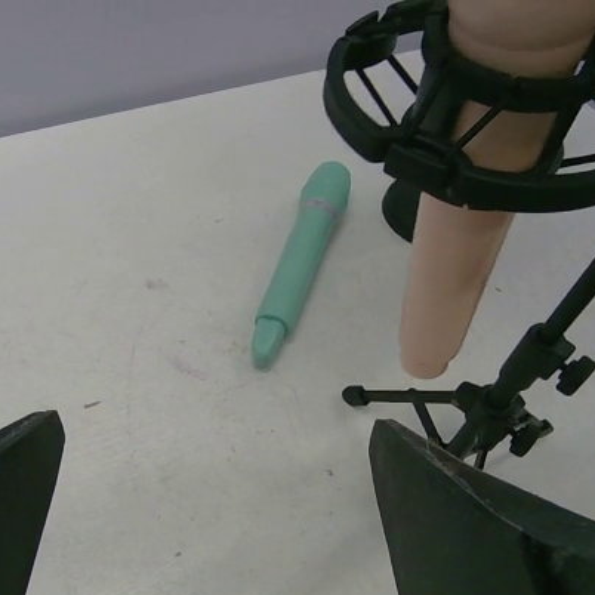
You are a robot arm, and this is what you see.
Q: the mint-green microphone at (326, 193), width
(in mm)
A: 33mm
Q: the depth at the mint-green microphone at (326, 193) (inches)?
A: 21.1in
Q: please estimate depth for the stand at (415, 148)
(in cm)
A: 17.1cm
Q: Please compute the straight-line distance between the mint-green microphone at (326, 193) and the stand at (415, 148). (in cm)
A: 38.0cm
